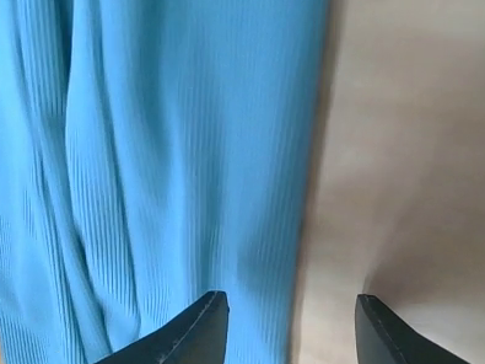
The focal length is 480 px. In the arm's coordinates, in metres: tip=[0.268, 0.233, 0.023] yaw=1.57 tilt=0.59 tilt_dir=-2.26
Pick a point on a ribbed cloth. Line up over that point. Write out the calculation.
Ribbed cloth: at (128, 90)
Where the gripper would land: (306, 282)
Gap right in the image ≈ -0.056 m
Gap up in the image ≈ 0.059 m
Image right, in the arm's axes = (cos(yaw), sin(yaw)) = (cos(1.57), sin(1.57)) = (0.001, 1.000)
Image up, in the arm's axes = (-sin(yaw), cos(yaw)) = (-1.000, 0.001)
Move = gap right × image right + gap up × image up = -0.056 × (0.001, 1.000) + 0.059 × (-1.000, 0.001) = (-0.059, -0.056) m
Target = tip + move = (0.268, 0.233) + (-0.059, -0.056) = (0.209, 0.177) m
Length of the move = √((-0.059)² + (-0.056)²) = 0.081 m
Lined up to begin with (within 0.02 m)? 0.081 ≥ 0.02, so no
